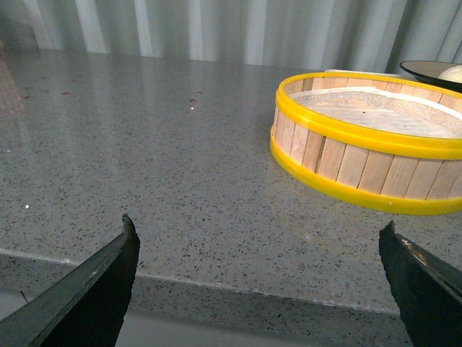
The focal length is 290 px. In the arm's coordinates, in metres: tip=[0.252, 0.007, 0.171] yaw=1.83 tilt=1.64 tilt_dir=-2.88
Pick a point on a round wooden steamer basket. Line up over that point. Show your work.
Round wooden steamer basket: at (368, 138)
Spot straight below the gripper: below the image
Gap right in the image ≈ 0.094 m
Gap up in the image ≈ 0.124 m
Image right, in the arm's axes = (cos(yaw), sin(yaw)) = (cos(1.83), sin(1.83)) = (-0.256, 0.967)
Image up, in the arm's axes = (-sin(yaw), cos(yaw)) = (-0.967, -0.256)
Move = gap right × image right + gap up × image up = 0.094 × (-0.256, 0.967) + 0.124 × (-0.967, -0.256) = (-0.144, 0.059) m
Goal = tip + move = (0.252, 0.007) + (-0.144, 0.059) = (0.108, 0.066) m
Length of the move = √((-0.144)² + 0.059²) = 0.156 m
Lined up before moving (within 0.02 m)? 0.156 ≥ 0.02, so no
